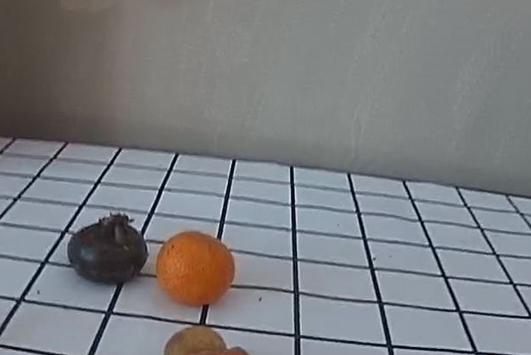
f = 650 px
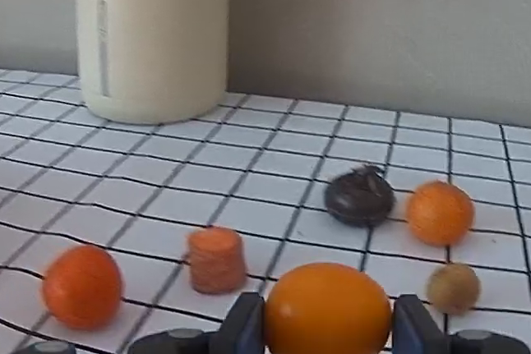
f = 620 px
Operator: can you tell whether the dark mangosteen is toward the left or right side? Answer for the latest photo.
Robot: Right.
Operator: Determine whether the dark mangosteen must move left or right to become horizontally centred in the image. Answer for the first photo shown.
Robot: Right.
